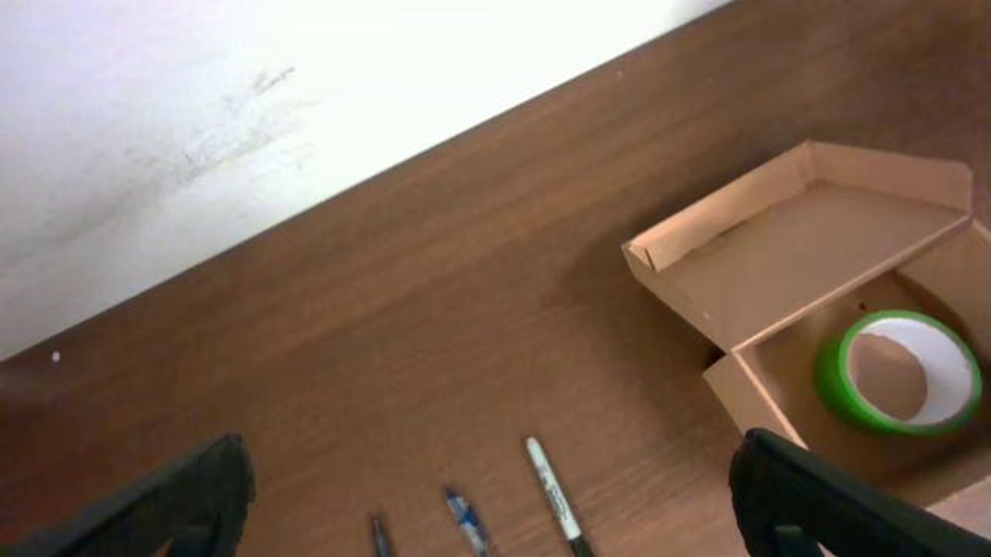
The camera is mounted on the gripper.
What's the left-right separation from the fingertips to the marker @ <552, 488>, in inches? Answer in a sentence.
Measured sideways from the fingers, the position of the marker @ <552, 488> is 1.9 in to the right.
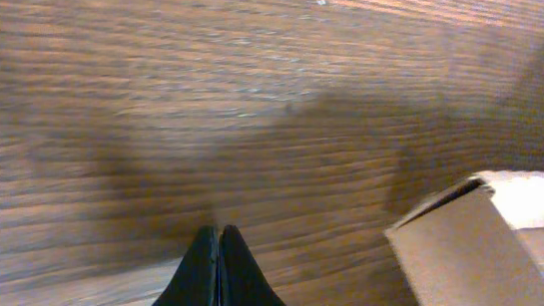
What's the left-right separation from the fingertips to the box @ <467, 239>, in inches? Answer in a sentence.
Measured sideways from the fingers, the position of the box is 3.0 in to the right.
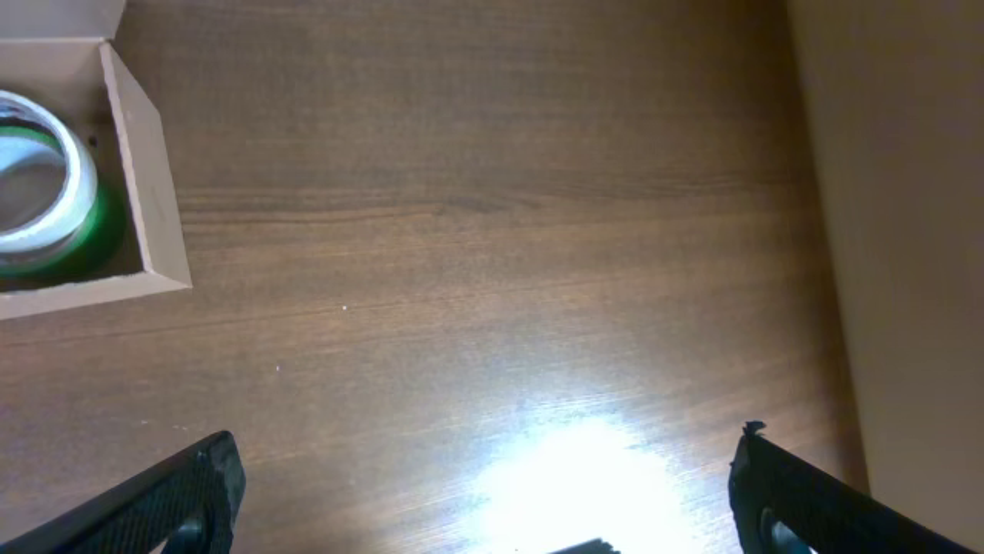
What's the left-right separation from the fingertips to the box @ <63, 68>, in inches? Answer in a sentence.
Measured sideways from the fingers, the position of the box is 10.1 in to the left.
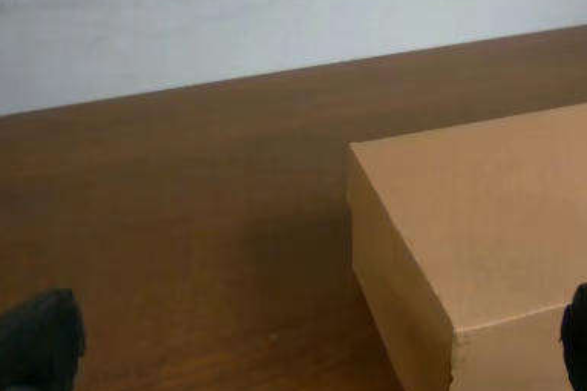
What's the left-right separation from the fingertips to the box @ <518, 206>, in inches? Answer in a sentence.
Measured sideways from the fingers, the position of the box is 3.5 in to the right.
